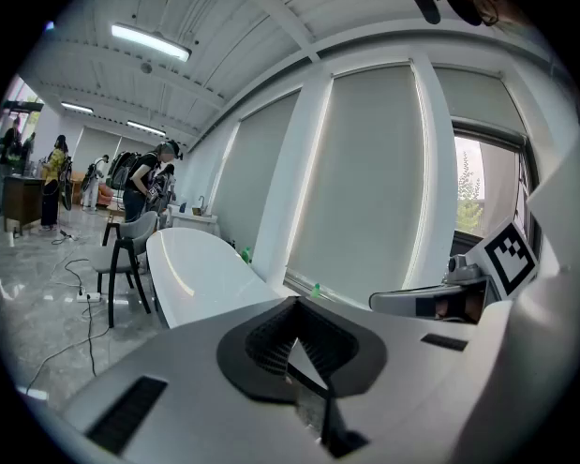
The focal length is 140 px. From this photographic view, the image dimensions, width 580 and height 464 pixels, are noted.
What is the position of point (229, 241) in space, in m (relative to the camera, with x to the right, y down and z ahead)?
(-0.732, 0.115, 1.626)

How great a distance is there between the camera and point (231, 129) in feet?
6.632

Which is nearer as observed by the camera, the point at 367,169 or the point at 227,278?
the point at 367,169

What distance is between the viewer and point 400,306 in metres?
0.109

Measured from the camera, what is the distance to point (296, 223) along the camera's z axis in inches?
41.61

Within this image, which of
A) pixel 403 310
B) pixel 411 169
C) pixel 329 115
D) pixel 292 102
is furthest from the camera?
pixel 292 102

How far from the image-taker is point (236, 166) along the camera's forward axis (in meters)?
1.806

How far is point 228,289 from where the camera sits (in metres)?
1.093

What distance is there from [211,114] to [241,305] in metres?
3.629

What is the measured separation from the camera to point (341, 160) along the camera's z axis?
899 mm

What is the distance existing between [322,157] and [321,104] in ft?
1.780

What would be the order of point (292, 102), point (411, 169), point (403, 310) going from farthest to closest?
point (292, 102)
point (411, 169)
point (403, 310)

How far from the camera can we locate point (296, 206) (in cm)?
103.0

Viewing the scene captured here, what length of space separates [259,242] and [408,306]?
3.315 feet

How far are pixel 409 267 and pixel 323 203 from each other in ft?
2.168

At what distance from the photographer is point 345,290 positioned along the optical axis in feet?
2.625

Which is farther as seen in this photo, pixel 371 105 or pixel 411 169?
pixel 371 105

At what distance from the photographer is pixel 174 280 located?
3.122 ft

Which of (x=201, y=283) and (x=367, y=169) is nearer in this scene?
(x=367, y=169)

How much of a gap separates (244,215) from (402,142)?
1531 millimetres

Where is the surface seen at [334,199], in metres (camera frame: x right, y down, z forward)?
(0.296, -0.221, 0.911)

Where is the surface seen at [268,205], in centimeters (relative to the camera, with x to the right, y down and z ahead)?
(-16.1, -19.6, 103.6)

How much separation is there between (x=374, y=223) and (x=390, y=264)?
0.824 feet
